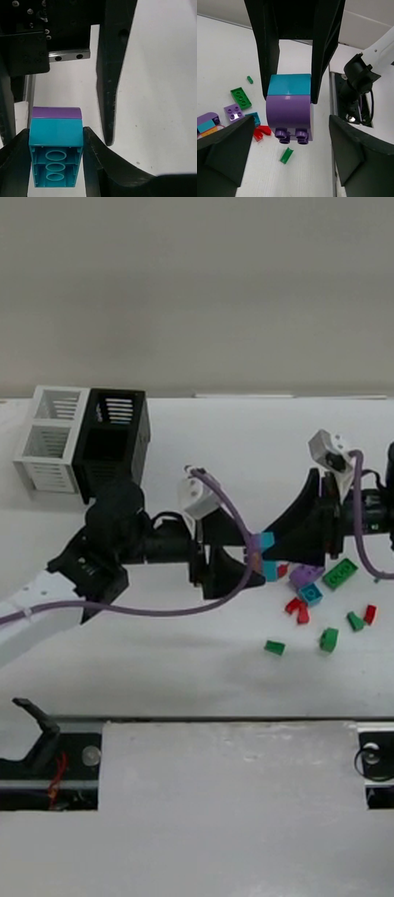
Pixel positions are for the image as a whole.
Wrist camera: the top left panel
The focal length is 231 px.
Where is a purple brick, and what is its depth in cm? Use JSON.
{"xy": [56, 113], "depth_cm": 14.4}
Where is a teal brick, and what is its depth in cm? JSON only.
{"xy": [54, 156], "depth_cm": 14.5}
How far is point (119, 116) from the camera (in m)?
0.45
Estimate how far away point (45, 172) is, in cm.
16.5
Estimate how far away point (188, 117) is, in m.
0.41
